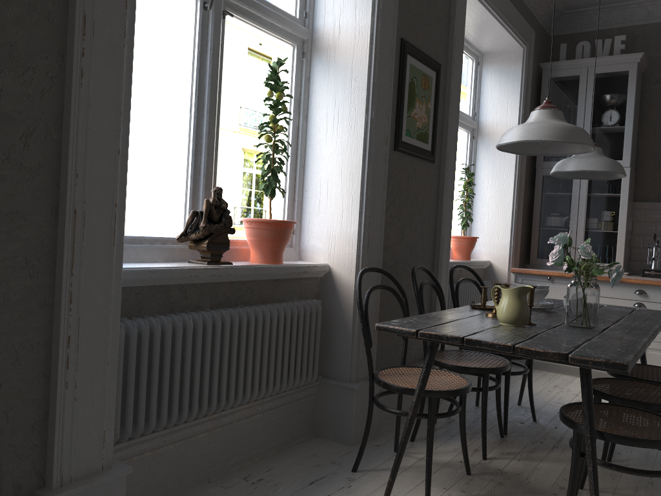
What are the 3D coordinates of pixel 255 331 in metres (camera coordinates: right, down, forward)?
(-0.44, 0.37, 2.50)

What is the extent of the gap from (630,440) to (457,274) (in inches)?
108

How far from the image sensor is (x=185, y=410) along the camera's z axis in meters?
2.16

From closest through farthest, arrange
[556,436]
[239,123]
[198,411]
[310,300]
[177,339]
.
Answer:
[177,339] → [198,411] → [310,300] → [556,436] → [239,123]

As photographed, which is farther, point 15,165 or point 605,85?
point 605,85

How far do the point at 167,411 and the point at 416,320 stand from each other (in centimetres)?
102

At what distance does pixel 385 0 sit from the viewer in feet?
9.58

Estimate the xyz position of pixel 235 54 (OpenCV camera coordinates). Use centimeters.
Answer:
(-157, -254, 750)

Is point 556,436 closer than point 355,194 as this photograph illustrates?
No

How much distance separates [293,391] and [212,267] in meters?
0.85

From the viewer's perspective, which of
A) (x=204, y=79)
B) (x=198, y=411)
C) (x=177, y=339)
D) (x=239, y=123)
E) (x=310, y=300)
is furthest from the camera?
(x=239, y=123)

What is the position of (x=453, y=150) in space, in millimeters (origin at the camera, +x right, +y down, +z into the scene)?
(649, -641, 3774)

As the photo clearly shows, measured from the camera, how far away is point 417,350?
3.58m

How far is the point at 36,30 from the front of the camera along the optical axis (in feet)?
4.91

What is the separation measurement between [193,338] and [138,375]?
0.87 ft

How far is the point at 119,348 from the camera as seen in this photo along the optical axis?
6.23ft

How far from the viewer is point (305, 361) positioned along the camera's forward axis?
9.11ft

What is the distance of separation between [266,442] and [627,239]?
12.4 ft

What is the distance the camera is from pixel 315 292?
2988 millimetres

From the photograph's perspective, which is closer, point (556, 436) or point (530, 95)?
point (556, 436)

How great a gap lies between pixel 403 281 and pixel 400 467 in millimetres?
1080

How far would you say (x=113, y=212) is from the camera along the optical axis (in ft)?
5.54

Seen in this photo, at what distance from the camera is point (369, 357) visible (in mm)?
2551
